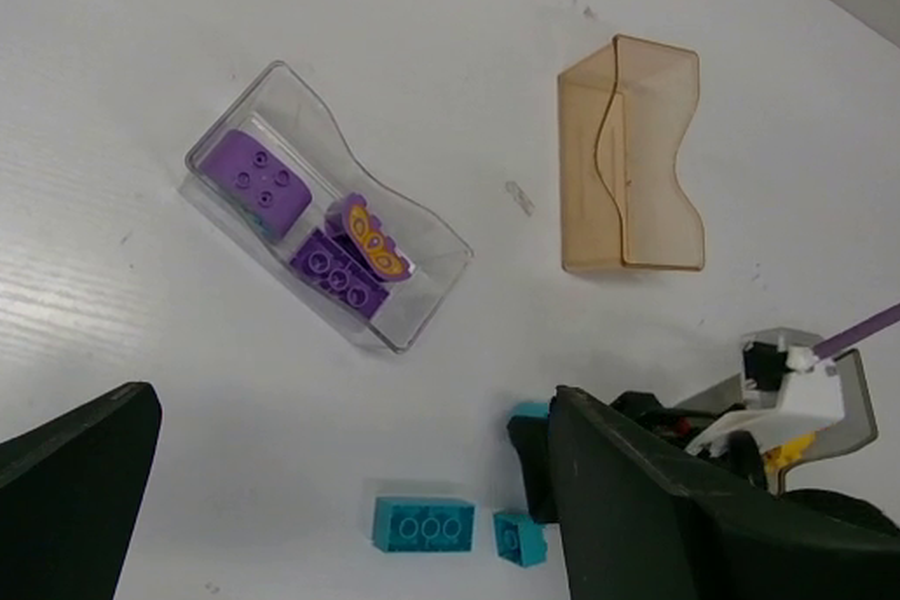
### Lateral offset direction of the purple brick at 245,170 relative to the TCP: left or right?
left

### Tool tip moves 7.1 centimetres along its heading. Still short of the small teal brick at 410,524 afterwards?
yep

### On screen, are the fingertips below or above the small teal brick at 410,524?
above

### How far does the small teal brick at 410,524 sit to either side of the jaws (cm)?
right 3.4 centimetres

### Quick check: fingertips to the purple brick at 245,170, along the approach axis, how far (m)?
0.226 metres

